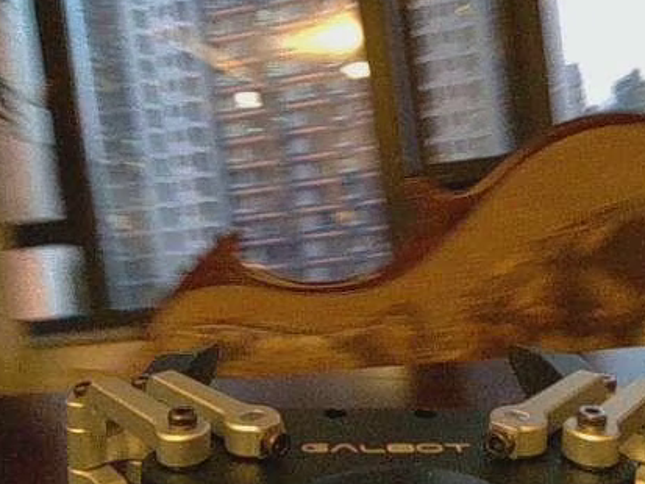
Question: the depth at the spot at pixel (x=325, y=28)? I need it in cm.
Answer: 209.7

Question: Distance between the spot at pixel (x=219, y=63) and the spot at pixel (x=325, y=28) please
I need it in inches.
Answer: 16.1

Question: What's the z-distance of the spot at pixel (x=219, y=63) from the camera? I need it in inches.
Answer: 86.5

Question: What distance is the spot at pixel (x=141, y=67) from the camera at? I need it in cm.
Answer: 225.1

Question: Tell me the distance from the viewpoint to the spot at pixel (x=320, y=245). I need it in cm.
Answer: 218.6

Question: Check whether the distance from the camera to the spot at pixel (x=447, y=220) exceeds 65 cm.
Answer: yes

